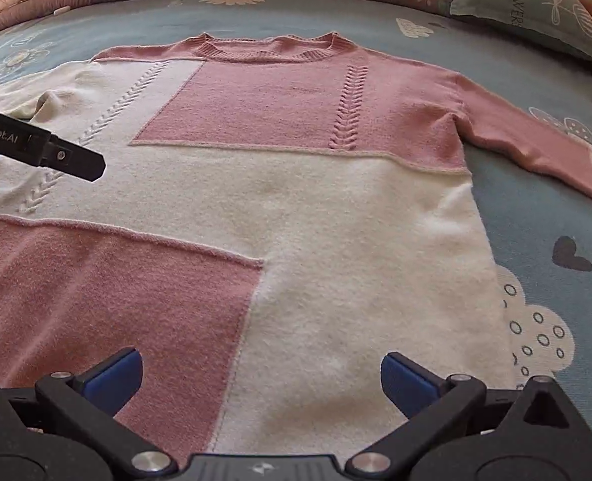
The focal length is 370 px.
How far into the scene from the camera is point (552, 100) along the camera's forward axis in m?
0.449

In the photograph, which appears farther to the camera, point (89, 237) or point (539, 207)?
point (539, 207)

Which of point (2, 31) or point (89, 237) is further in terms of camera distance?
point (2, 31)

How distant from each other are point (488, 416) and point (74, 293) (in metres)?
0.208

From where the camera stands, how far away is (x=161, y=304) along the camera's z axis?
0.186 meters

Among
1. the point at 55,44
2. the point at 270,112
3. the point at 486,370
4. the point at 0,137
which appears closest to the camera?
the point at 0,137

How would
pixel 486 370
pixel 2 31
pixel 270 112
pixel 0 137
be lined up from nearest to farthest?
1. pixel 0 137
2. pixel 486 370
3. pixel 270 112
4. pixel 2 31

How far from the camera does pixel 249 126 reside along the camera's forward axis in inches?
11.92

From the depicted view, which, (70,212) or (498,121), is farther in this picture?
(498,121)

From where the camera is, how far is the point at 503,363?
0.567 feet

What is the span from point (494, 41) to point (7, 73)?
0.950 metres

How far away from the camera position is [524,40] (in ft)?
2.213

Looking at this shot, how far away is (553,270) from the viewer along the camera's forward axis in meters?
0.222

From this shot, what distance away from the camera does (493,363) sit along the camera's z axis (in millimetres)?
172

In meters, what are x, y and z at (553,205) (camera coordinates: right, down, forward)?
(0.223, -0.034, 0.267)

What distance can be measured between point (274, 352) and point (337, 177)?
0.135 meters

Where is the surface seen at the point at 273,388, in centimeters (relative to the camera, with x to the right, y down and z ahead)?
(-1.0, 6.8, 16.1)

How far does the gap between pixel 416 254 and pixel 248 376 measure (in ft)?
0.398

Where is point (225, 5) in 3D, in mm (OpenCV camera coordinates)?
(-134, -489, 654)

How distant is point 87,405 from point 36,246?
188 millimetres

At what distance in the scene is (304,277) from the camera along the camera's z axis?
203 millimetres

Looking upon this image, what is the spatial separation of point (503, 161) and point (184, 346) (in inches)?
12.06

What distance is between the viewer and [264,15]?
59.5 centimetres
